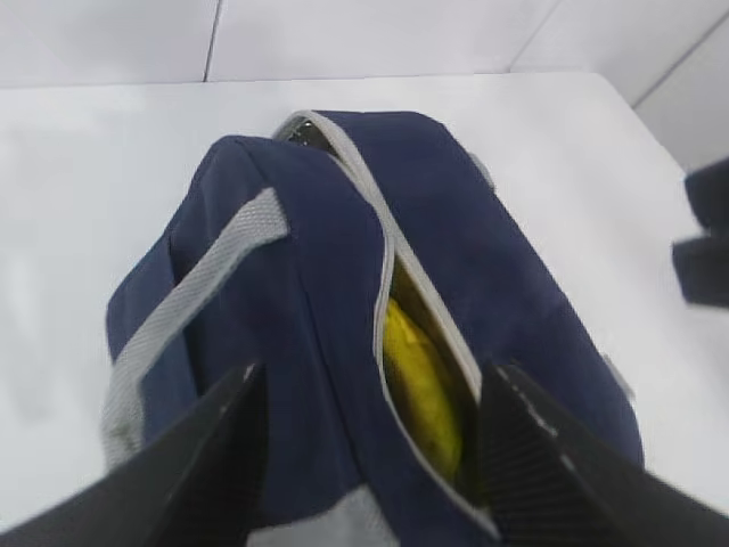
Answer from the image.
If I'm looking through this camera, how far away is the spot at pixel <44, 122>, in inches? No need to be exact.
About 18 in from the camera.
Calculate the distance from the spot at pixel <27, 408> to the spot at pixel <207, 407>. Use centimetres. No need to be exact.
~31 cm
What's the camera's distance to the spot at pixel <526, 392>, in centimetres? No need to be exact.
That's 10 cm.
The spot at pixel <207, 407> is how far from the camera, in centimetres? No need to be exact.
I'd estimate 9 cm.
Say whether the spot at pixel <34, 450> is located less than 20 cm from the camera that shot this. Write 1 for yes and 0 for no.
0
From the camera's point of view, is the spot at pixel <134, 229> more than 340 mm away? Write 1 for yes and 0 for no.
1
